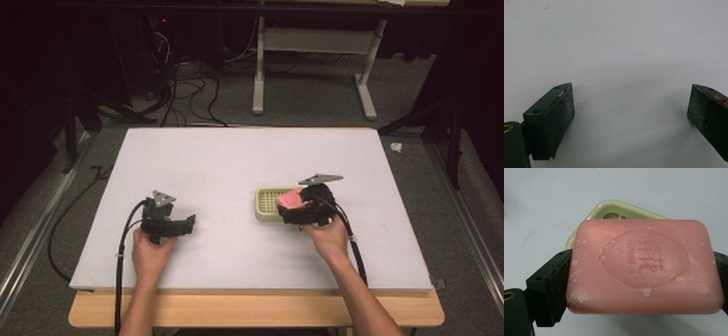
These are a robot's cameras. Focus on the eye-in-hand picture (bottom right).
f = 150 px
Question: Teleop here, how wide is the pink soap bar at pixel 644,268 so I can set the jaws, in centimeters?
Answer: 4.9 centimeters

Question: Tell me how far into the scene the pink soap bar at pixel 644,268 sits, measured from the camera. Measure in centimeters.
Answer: 7.3 centimeters

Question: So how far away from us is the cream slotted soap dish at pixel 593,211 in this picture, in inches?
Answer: 6.7 inches

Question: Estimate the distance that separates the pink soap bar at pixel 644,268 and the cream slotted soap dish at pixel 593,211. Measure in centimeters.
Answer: 11.9 centimeters

